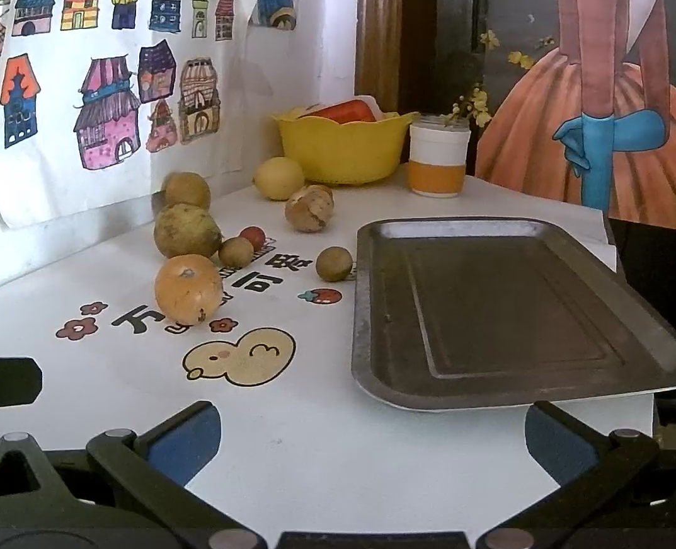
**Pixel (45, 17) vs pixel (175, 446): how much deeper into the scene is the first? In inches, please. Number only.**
8.6

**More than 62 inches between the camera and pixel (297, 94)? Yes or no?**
no

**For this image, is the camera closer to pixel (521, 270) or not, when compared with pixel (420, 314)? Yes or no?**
no

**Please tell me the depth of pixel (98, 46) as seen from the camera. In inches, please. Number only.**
14.7

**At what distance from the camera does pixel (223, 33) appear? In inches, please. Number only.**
21.4

